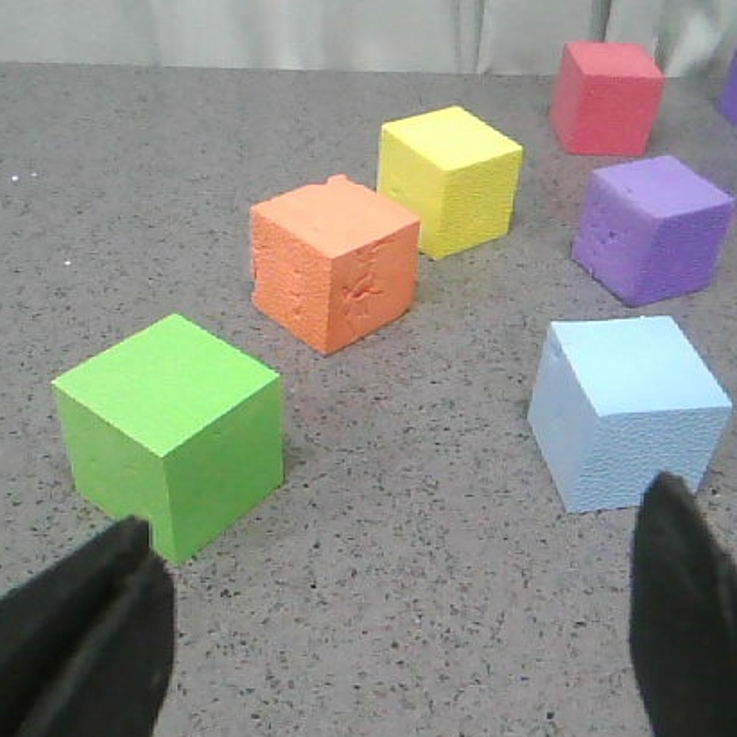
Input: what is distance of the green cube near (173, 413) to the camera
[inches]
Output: Depth: 12.7 in.
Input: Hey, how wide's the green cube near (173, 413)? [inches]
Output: The green cube near (173, 413): about 3.6 in.
